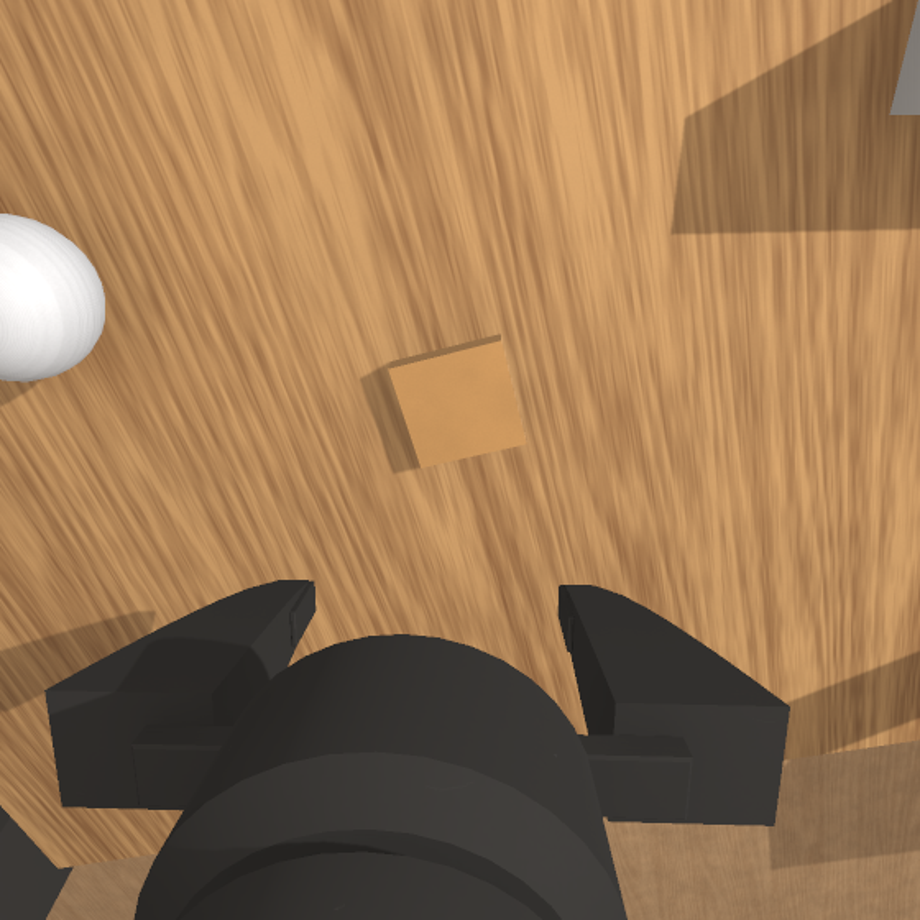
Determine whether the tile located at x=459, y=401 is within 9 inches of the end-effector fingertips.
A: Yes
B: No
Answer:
A
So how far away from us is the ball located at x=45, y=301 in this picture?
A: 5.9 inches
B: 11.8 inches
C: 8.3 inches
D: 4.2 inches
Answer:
C
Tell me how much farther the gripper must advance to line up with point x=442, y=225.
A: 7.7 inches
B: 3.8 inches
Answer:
B
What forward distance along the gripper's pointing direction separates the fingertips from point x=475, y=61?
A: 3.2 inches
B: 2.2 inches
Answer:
A
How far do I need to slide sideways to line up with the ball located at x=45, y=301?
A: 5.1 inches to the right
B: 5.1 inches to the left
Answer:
B
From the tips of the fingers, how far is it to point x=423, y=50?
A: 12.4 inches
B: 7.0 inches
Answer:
B
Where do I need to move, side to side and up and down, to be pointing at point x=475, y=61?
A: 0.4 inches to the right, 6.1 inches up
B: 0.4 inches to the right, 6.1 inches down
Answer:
A
